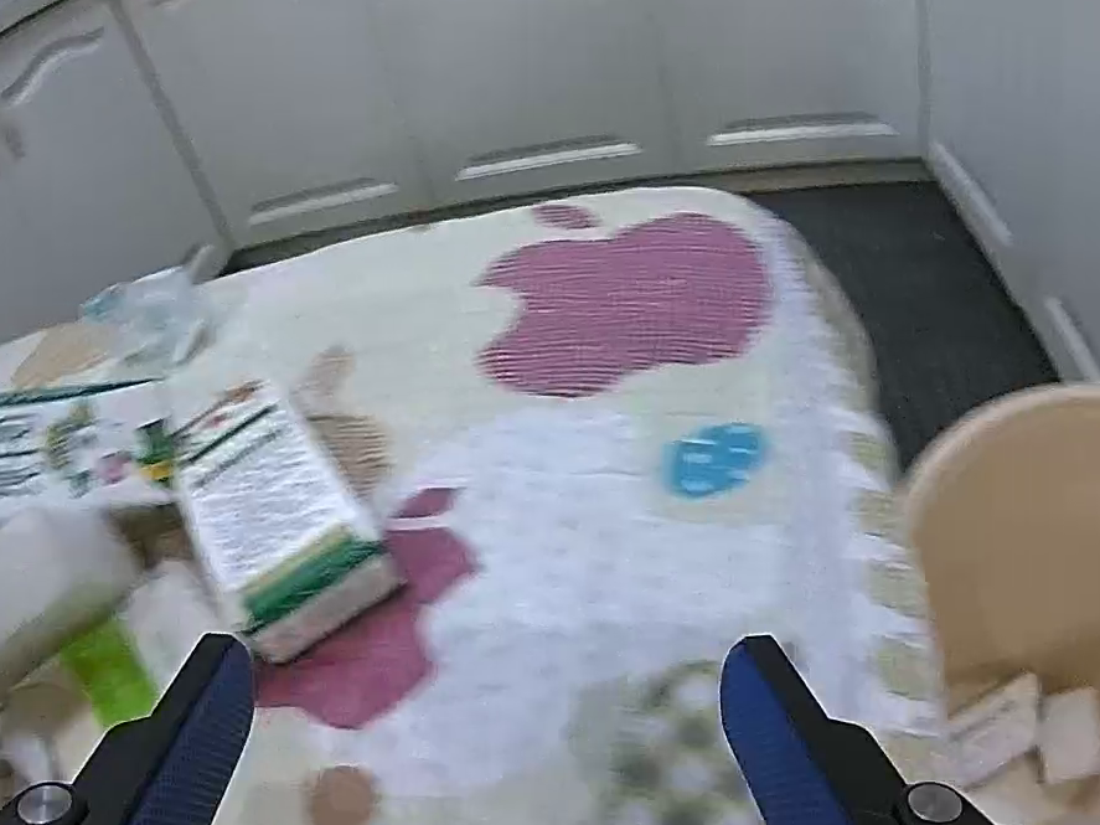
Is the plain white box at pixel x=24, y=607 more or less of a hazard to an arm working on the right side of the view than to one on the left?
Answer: less
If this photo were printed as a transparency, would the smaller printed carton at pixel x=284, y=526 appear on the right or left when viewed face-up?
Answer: left
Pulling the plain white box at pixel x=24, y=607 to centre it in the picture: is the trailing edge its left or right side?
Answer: left
